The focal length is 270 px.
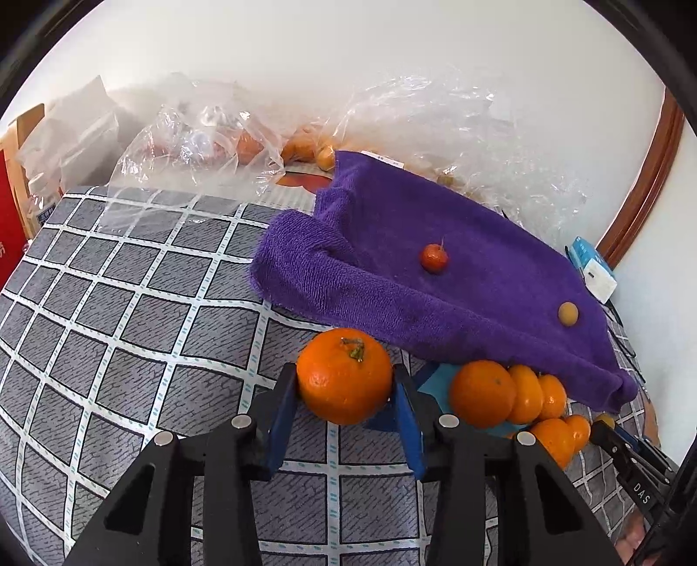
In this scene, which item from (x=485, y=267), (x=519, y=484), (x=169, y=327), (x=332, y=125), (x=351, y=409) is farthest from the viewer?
(x=332, y=125)

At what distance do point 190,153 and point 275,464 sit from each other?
0.259 m

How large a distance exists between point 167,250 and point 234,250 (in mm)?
50

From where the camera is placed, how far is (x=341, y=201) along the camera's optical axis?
7.15 inches

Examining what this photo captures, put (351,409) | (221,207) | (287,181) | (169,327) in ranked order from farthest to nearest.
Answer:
1. (287,181)
2. (221,207)
3. (169,327)
4. (351,409)

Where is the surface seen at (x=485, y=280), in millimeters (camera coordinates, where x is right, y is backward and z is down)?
(134, -230, -21)

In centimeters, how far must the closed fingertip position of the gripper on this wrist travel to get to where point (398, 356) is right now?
3.8

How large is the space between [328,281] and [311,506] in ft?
0.352

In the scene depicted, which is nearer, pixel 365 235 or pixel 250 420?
pixel 250 420

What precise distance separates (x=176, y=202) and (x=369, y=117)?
0.265 metres

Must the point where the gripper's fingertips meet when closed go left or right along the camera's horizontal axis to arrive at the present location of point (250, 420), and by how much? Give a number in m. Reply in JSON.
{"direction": "left", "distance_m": 0.029}

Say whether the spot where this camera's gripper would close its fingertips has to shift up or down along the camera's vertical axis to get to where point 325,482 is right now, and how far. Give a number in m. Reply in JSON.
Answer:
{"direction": "down", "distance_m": 0.043}

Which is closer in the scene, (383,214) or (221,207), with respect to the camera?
(221,207)

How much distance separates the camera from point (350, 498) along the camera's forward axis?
0.094 m

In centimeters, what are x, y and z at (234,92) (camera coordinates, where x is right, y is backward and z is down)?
(-13.0, -22.4, -24.7)

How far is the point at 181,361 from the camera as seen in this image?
114mm

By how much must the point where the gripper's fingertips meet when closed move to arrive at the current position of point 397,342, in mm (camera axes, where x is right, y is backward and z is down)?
(31, -23, -11)

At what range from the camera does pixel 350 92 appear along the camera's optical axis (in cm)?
30.4

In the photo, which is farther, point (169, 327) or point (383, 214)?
point (383, 214)

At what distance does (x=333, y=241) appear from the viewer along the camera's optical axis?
14.0cm

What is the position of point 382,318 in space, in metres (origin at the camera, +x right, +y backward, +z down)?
(0.021, -0.147, 0.009)

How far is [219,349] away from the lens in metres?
0.123

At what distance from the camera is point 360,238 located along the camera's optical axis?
20.4 centimetres

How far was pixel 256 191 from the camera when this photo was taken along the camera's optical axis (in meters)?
0.186

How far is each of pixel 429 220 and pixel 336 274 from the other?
18.7 cm

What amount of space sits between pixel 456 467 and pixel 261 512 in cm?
7.9

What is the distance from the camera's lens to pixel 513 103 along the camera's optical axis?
0.922 ft
